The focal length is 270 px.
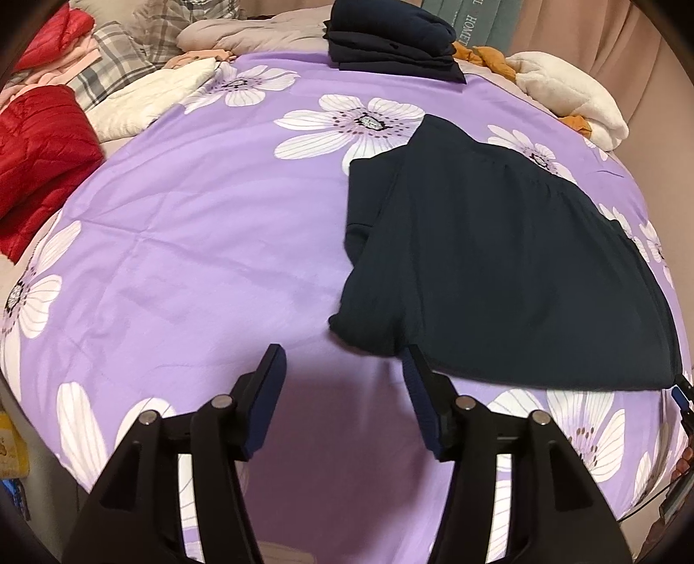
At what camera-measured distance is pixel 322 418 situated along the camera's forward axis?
13.5 cm

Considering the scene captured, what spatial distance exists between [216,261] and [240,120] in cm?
23.6

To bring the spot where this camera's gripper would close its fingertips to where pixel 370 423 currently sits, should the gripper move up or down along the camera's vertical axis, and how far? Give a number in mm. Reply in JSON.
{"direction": "down", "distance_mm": 44}

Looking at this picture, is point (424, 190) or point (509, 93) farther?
point (509, 93)

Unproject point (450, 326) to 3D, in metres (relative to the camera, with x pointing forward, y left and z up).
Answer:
(0.150, -0.062, -0.026)

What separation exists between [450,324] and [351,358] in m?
0.063

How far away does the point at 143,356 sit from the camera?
0.132m

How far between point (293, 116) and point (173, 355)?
32.2 centimetres

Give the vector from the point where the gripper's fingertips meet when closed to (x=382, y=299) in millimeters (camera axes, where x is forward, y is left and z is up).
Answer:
(7, -18, 26)

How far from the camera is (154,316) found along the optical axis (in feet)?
0.487

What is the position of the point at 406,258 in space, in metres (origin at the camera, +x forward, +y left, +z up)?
(0.157, -0.036, 0.015)

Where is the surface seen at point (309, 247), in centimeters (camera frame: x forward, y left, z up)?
(19.5, 2.8, 2.7)

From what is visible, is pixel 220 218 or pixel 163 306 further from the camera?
pixel 220 218

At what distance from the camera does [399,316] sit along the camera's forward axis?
13.8 centimetres

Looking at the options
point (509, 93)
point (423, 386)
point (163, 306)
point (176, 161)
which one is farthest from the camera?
point (509, 93)

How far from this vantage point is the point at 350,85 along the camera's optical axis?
0.390 meters

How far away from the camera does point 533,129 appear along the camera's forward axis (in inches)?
18.30

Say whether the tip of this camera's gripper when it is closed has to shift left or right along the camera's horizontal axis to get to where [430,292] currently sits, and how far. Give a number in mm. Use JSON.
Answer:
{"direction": "right", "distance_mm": 50}

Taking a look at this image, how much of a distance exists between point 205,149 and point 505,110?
65.3 cm

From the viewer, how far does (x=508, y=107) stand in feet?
1.514

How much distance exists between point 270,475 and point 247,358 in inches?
2.78

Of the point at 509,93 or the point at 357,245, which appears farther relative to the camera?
the point at 509,93

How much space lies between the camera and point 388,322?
136 mm

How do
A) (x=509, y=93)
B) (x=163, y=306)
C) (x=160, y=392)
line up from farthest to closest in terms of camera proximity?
(x=509, y=93), (x=163, y=306), (x=160, y=392)

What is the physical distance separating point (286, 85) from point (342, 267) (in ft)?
1.310

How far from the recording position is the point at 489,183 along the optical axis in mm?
237

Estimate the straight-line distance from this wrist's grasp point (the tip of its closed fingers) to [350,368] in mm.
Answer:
26
